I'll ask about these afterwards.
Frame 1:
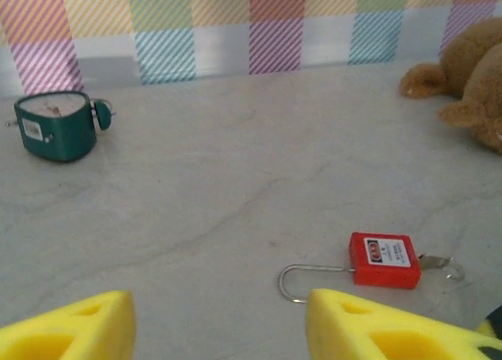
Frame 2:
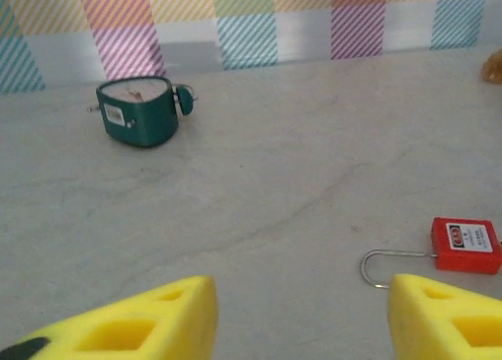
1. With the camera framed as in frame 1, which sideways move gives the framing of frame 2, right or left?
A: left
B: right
A
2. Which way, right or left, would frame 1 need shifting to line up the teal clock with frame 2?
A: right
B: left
A
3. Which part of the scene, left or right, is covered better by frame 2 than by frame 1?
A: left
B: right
A
